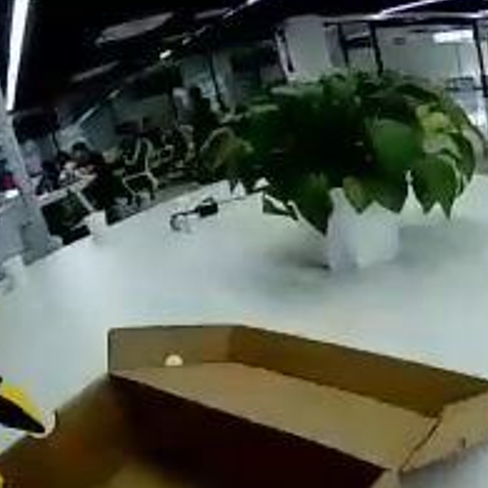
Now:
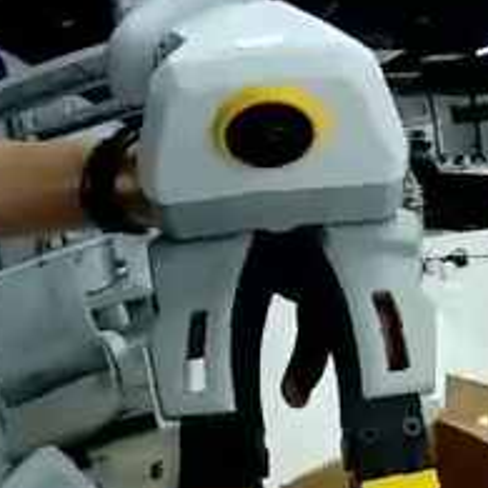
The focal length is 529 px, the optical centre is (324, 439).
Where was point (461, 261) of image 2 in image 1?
[209, 210]
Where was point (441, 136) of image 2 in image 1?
[223, 89]
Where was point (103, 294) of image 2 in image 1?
out of view
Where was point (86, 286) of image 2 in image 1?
out of view
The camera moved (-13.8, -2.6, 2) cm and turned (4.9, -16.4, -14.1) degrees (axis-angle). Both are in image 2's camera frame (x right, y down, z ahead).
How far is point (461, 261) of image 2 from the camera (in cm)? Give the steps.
Match in image 1: (209, 210)
Lens distortion: too large to triangulate
Depth ≈ 128.1 cm
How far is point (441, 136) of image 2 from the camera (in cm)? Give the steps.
Match in image 1: (223, 89)
Lens distortion: too large to triangulate
Depth ≈ 526.8 cm
